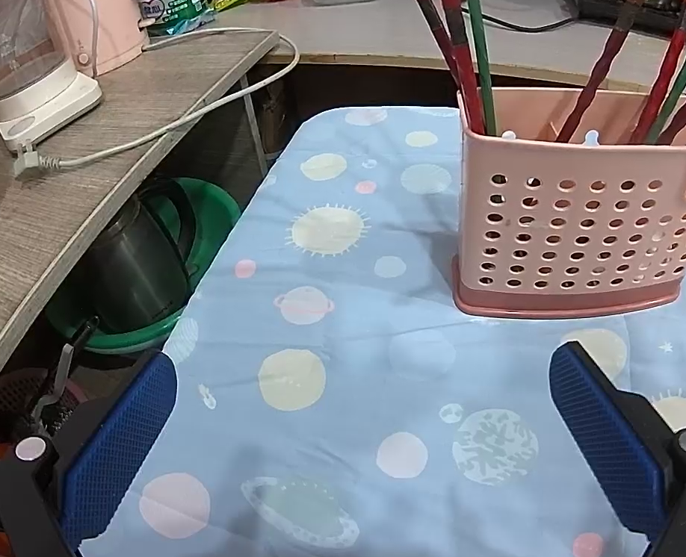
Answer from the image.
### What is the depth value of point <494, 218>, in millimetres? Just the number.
258

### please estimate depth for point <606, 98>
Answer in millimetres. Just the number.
241

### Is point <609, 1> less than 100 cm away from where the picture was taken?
yes

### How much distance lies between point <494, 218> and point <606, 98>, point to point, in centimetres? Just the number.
11.1

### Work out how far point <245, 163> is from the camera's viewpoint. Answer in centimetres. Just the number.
72.4

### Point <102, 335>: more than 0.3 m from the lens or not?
yes

